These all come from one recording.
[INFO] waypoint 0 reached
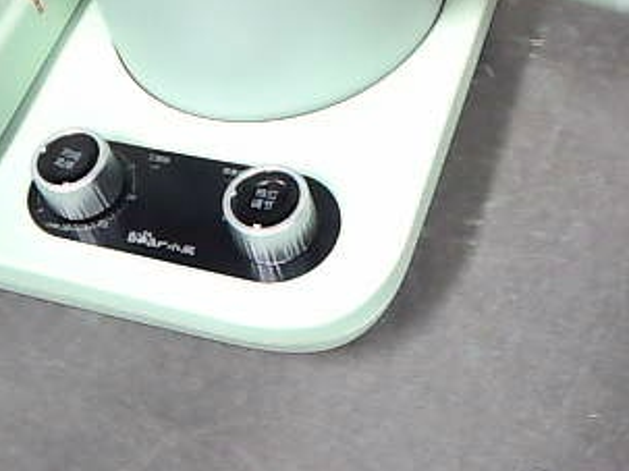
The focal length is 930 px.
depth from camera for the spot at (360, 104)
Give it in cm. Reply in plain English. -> Maybe 39 centimeters.
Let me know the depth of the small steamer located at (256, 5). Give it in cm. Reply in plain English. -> Maybe 34 centimeters.
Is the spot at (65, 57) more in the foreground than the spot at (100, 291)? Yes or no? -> No.
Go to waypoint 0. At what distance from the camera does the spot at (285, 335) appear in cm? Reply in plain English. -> Around 34 centimeters.
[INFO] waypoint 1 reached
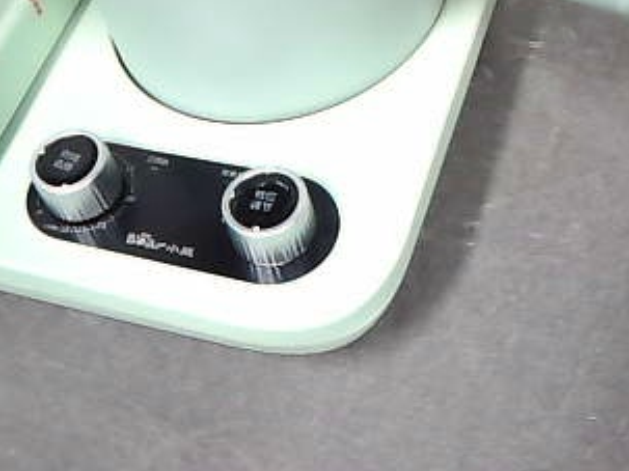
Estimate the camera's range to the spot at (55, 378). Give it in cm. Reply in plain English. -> Approximately 40 centimeters.
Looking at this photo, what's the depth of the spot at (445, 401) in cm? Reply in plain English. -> It's 37 centimeters away.
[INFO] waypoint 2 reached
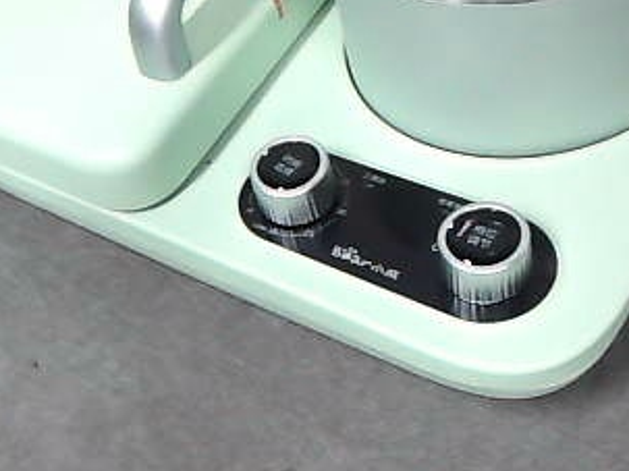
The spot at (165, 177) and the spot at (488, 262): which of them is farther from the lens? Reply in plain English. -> The spot at (165, 177) is further away.
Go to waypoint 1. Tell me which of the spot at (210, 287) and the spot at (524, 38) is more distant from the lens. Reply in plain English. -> I'd go with the spot at (524, 38).
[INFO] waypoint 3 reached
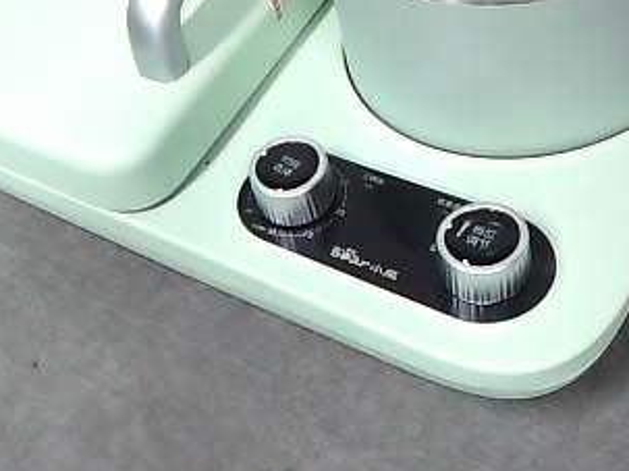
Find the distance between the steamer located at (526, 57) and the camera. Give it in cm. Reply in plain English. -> The camera is 35 centimeters from the steamer located at (526, 57).
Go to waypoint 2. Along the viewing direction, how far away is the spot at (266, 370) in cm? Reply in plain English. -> Around 41 centimeters.
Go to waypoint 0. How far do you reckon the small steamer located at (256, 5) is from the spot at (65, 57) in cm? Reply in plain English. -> roughly 13 centimeters
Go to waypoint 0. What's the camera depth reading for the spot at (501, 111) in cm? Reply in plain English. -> Around 45 centimeters.
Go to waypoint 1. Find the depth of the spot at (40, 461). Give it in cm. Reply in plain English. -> Maybe 38 centimeters.
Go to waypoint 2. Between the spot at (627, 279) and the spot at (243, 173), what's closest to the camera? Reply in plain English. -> Closer: the spot at (627, 279)
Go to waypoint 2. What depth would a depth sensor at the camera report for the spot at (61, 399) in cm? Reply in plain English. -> Approximately 42 centimeters.
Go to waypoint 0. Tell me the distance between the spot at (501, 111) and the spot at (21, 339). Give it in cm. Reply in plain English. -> roughly 25 centimeters
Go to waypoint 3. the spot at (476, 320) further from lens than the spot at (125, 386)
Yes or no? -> No.
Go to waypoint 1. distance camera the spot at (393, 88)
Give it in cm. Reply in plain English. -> Maybe 39 centimeters.
